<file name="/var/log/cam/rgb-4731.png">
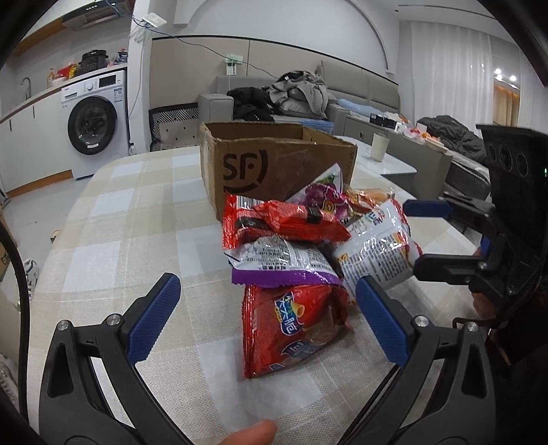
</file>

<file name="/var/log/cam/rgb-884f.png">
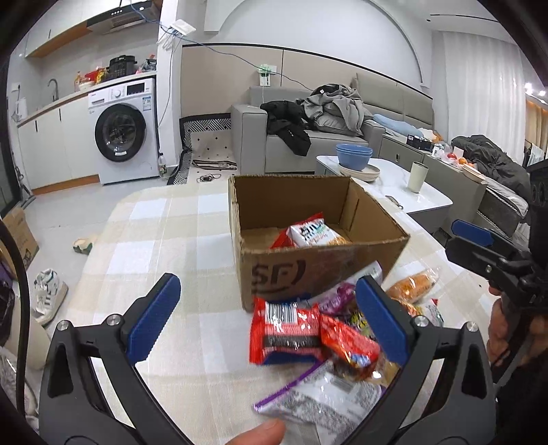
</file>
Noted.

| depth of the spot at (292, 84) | 233.8 cm |
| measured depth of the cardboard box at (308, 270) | 24.4 cm |
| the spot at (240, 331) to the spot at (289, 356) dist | 7.9 cm |
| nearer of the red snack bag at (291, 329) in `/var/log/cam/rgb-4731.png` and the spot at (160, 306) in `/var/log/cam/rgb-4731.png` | the spot at (160, 306) in `/var/log/cam/rgb-4731.png` |
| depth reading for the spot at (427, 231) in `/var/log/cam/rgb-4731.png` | 36.6 cm |
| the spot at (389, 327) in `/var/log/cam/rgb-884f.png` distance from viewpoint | 6.7 cm |
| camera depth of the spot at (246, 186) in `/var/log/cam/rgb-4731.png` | 30.0 cm |
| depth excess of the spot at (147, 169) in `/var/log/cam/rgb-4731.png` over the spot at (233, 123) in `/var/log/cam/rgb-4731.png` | 9.1 cm |
